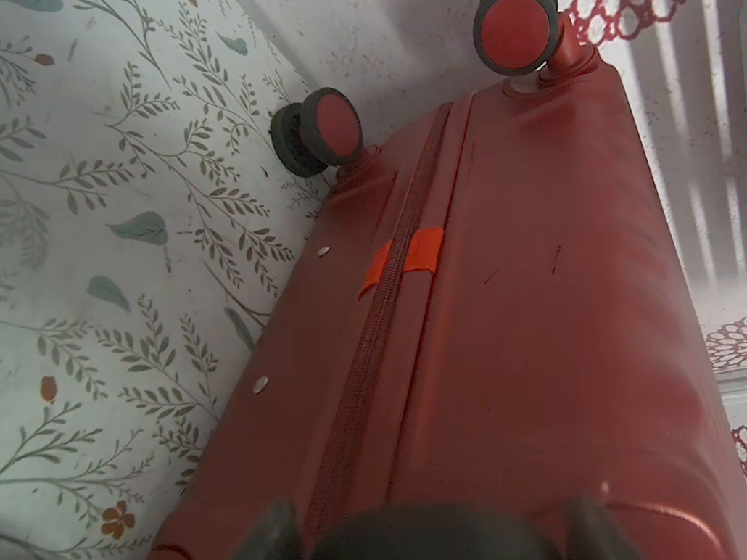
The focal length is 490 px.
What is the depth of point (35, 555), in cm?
18.9
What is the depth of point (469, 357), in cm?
19.0
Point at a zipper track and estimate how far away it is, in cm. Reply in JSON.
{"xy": [345, 434], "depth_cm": 19.2}
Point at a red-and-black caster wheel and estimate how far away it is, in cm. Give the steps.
Pixel: (514, 20)
Endpoints: (474, 20), (559, 20)
Apparent size = 559 − 474 = 85 px
Physical size ≈ 5.5 cm
Distance from the camera = focal length × physical size ÷ apparent size = 490 × 5.5 ÷ 85 = 31.7 cm
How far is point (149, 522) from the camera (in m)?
0.23
